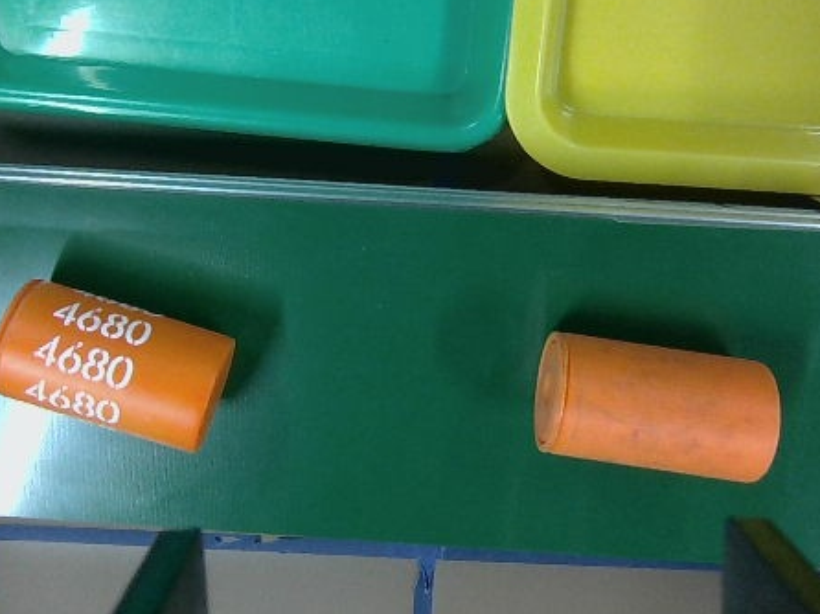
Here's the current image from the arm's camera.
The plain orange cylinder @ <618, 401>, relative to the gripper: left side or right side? right
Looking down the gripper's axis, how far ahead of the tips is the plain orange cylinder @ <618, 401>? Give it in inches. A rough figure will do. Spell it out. six inches
